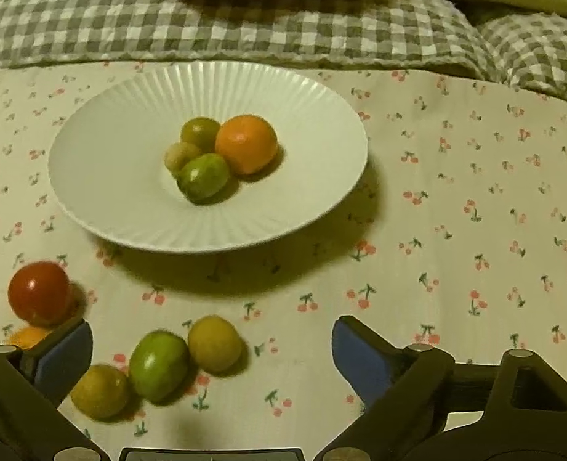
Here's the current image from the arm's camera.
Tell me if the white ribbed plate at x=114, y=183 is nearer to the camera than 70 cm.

Yep

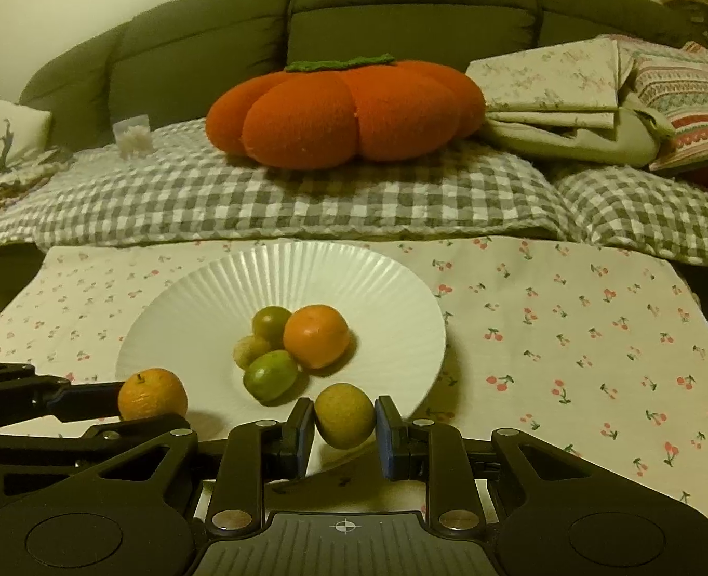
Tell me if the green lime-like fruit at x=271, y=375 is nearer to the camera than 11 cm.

Nope

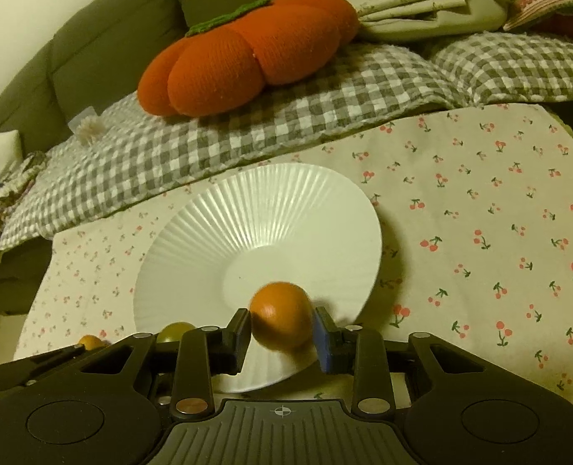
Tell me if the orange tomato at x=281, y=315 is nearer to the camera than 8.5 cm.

Nope

